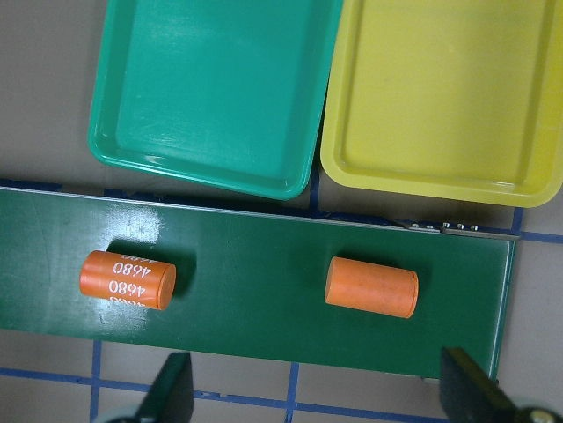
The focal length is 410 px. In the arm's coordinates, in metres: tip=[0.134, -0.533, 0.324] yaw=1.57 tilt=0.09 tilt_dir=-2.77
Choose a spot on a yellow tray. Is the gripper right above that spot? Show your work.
Yellow tray: at (444, 101)
Where the gripper would land: (304, 261)
Error right in the picture ≈ 0.161 m
Error up in the picture ≈ 0.169 m
Picture right, in the arm's axes = (cos(yaw), sin(yaw)) = (cos(1.57), sin(1.57)) = (0.001, 1.000)
Picture up, in the arm's axes = (-sin(yaw), cos(yaw)) = (-1.000, 0.001)
Move = error right × picture right + error up × picture up = 0.161 × (0.001, 1.000) + 0.169 × (-1.000, 0.001) = (-0.169, 0.161) m
New position = tip + move = (0.134, -0.533) + (-0.169, 0.161) = (-0.035, -0.372) m
Distance to move = √((-0.169)² + 0.161²) = 0.233 m
Lined up (within 0.02 m)? 0.233 ≥ 0.02, so no
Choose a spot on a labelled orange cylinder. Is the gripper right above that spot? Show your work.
Labelled orange cylinder: at (368, 286)
Where the gripper would land: (304, 261)
Error right in the picture ≈ 0.061 m
Error up in the picture ≈ -0.023 m
Picture right, in the arm's axes = (cos(yaw), sin(yaw)) = (cos(1.57), sin(1.57)) = (0.001, 1.000)
Picture up, in the arm's axes = (-sin(yaw), cos(yaw)) = (-1.000, 0.001)
Move = error right × picture right + error up × picture up = 0.061 × (0.001, 1.000) + (-0.023) × (-1.000, 0.001) = (0.023, 0.061) m
New position = tip + move = (0.134, -0.533) + (0.023, 0.061) = (0.157, -0.472) m
Distance to move = √(0.023² + 0.061²) = 0.065 m
Lined up (within 0.02 m)? 0.065 ≥ 0.02, so no
